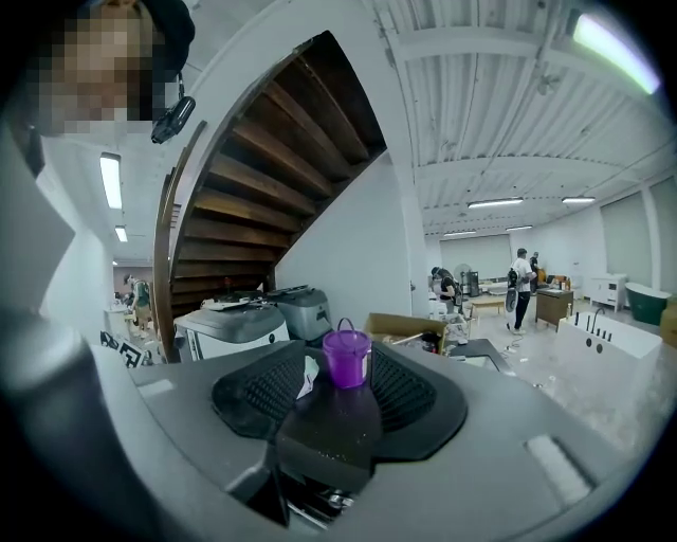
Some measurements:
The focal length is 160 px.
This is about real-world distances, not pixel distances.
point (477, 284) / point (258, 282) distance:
22.3 ft
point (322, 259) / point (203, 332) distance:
4.4 ft
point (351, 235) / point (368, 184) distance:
1.8 ft
